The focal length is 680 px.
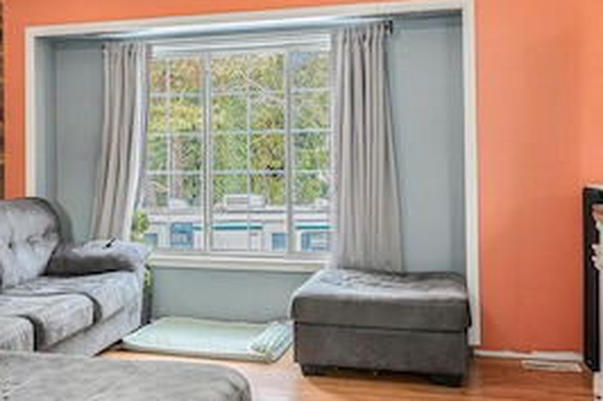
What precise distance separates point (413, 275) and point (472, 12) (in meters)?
1.64

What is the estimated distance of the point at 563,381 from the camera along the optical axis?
3.89 m

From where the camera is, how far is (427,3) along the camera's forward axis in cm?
421

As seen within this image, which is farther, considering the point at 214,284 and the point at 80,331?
the point at 214,284

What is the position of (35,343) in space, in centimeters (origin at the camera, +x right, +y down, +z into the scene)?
(-129, 69, 318)

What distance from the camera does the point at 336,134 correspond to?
15.0 feet

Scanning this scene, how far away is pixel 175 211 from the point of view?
16.5 feet

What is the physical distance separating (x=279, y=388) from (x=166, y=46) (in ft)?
8.52

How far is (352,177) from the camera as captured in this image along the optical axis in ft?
14.9

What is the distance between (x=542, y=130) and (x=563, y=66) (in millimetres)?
381

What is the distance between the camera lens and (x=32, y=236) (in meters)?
4.34

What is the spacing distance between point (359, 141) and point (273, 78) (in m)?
0.82

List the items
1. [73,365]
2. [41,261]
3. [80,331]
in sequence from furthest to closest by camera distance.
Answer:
[41,261] > [80,331] > [73,365]

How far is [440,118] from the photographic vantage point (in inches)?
177

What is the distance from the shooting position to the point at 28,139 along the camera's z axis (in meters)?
4.74

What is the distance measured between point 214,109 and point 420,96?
1.47 metres

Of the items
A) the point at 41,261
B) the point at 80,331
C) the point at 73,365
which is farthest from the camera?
the point at 41,261

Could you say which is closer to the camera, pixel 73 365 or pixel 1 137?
pixel 73 365

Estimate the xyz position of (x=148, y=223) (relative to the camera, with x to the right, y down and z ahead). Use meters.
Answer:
(-1.17, 0.17, 5.04)

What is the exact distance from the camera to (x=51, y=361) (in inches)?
92.9

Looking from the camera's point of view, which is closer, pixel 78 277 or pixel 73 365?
pixel 73 365

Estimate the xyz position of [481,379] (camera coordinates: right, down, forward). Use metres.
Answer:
(0.95, 0.96, 3.92)

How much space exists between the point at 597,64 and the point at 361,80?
135 centimetres
